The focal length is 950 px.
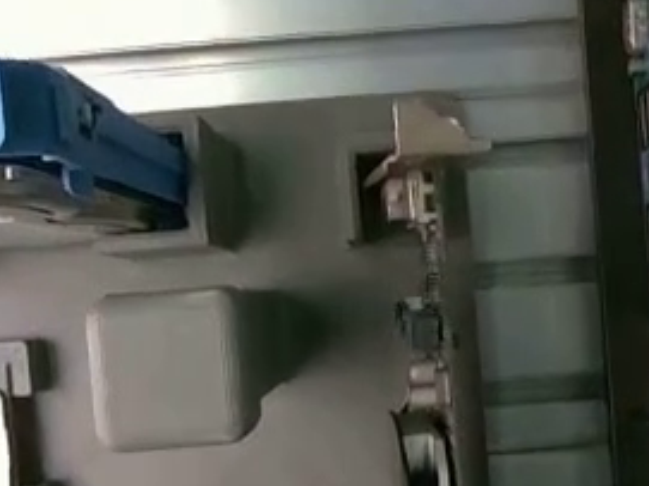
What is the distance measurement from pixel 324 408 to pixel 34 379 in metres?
0.094

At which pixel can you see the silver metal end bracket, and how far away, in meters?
(417, 195), 0.235 meters

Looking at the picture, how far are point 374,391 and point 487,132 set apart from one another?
9.4cm

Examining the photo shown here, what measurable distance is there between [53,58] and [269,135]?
0.259ft

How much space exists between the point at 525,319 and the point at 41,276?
16.0 centimetres

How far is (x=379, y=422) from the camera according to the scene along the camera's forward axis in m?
0.307

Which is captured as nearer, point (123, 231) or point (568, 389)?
point (123, 231)

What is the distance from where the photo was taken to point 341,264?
31.1cm

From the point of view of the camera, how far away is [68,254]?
0.318m

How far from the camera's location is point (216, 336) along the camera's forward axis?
17.2cm

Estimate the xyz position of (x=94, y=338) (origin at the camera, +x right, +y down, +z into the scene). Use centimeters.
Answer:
(-4.1, 1.8, 17.4)

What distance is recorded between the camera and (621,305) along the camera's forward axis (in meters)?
0.292

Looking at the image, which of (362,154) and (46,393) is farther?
(46,393)

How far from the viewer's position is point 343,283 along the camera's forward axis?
1.017 ft

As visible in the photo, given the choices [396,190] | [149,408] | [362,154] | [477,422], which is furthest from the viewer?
[477,422]

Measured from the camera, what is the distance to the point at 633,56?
289mm

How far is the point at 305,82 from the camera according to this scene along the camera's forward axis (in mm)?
321

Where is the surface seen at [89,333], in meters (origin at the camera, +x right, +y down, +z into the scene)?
(-0.042, 0.017, 0.176)
